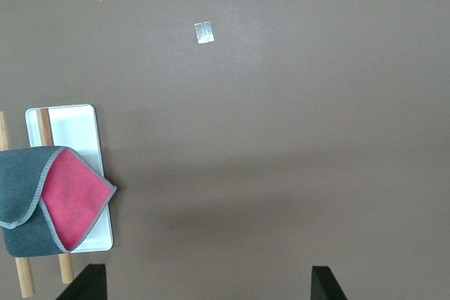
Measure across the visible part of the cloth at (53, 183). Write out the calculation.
Actual size ≈ 13.7 cm
Opposite edges: (51, 146), (58, 253)
Size in pixels = √((58 - 51)² + (253 - 146)²) = 107 px
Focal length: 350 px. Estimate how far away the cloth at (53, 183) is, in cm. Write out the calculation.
Depth = focal length × actual size / size in pixels = 350 × 13.7 / 107 = 44.8 cm
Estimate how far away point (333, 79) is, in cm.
54.4
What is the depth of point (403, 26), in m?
0.53
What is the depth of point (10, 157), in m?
0.42
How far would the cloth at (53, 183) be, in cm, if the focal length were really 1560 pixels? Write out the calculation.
Depth = focal length × actual size / size in pixels = 1560 × 13.7 / 107 = 199.7 cm
